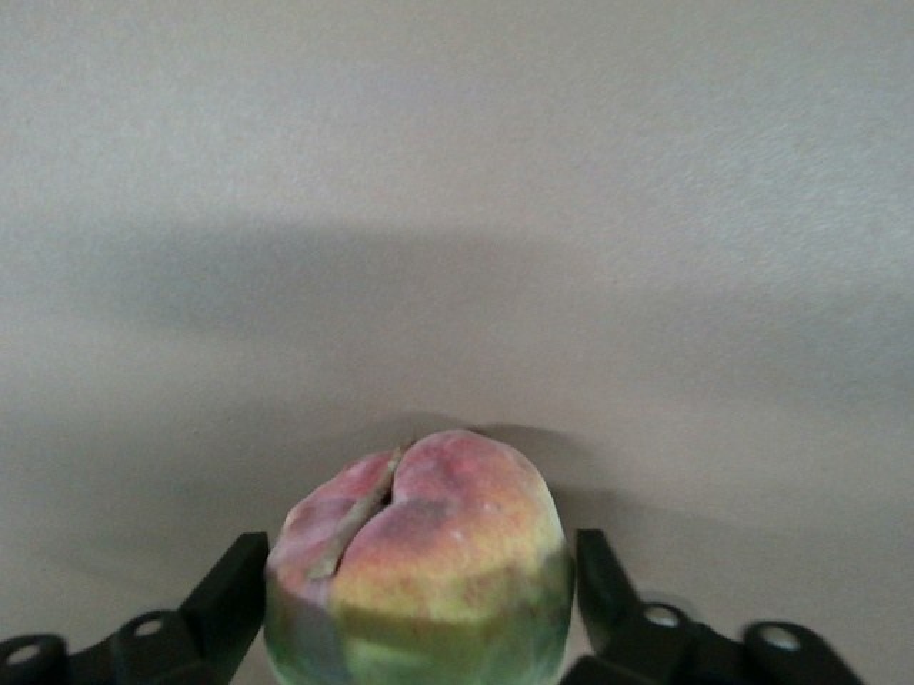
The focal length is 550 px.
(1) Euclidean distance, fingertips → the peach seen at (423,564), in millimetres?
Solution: 49
